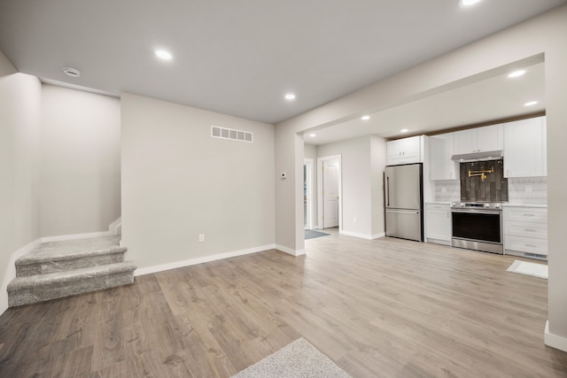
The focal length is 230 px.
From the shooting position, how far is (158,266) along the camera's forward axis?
134 inches

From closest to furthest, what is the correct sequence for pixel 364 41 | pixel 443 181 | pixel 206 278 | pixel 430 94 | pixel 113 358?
pixel 113 358 → pixel 364 41 → pixel 430 94 → pixel 206 278 → pixel 443 181

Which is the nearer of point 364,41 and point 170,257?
point 364,41

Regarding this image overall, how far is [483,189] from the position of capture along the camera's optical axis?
4836 mm

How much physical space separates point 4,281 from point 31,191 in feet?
4.31

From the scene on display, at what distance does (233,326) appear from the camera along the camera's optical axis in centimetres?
204

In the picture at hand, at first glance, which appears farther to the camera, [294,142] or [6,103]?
[294,142]

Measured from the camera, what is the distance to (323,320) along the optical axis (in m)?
2.12

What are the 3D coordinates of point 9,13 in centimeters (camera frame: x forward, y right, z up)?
(173, -211, 135)

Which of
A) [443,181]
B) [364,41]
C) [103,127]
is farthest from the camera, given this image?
[443,181]

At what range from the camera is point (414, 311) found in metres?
2.27

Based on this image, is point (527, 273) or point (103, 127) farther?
point (103, 127)

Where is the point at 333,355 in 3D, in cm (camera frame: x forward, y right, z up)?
(166, 37, -123)

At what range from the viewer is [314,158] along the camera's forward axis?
7.14 meters

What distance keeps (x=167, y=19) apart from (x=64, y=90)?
3.19 meters

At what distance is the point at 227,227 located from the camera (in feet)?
13.6

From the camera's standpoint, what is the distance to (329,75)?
107 inches

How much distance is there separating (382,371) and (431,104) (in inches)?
147

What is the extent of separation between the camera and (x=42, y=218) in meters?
3.48

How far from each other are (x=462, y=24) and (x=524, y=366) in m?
2.61

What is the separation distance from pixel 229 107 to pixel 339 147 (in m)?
3.69

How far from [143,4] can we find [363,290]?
3453 millimetres

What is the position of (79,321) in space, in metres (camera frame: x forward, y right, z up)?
(2.13, -1.93, -1.25)
